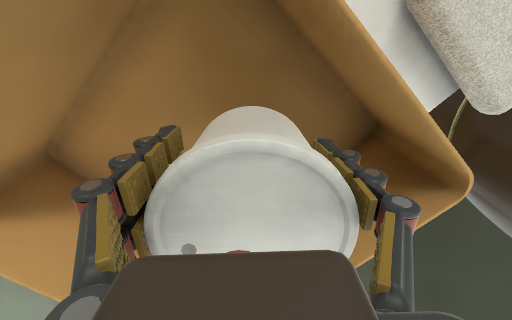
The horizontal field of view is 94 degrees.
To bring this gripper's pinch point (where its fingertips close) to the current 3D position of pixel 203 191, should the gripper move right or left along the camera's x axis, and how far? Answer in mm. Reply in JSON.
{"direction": "left", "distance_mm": 20}

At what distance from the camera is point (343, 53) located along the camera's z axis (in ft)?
0.615

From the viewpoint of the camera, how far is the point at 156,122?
30.1cm

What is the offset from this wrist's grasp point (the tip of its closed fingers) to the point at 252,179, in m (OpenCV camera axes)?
(0.002, 0.009, -0.064)

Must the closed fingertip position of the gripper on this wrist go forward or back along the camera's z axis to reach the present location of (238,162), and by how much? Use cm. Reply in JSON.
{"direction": "back", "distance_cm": 6.7}

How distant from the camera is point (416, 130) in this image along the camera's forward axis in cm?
18.9

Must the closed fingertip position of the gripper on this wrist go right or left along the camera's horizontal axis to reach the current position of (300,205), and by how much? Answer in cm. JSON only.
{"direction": "right", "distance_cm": 2.4}

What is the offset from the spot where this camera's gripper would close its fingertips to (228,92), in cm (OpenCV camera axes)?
(-3.0, -7.9, 11.8)

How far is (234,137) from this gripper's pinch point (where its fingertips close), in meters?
0.071

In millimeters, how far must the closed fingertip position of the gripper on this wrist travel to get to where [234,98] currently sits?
143

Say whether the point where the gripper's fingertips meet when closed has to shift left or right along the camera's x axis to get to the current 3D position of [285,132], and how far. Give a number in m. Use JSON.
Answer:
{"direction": "right", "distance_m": 0.019}

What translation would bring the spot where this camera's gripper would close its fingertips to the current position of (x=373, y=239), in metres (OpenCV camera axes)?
(0.107, 0.071, 0.044)

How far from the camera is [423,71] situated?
284mm

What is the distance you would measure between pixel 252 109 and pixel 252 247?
0.297 feet

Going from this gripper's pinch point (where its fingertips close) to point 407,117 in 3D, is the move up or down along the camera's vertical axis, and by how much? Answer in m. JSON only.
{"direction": "up", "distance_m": 0.031}

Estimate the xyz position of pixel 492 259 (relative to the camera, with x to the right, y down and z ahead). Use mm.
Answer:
(683, 287, 697)

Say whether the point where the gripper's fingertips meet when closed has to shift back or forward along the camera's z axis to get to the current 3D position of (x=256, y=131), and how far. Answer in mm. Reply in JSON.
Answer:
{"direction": "back", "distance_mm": 50}

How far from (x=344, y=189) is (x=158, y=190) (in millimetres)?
81

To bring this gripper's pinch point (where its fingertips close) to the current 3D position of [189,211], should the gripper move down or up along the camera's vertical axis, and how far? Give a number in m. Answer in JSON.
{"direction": "down", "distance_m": 0.025}

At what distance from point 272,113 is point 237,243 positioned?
0.289 ft
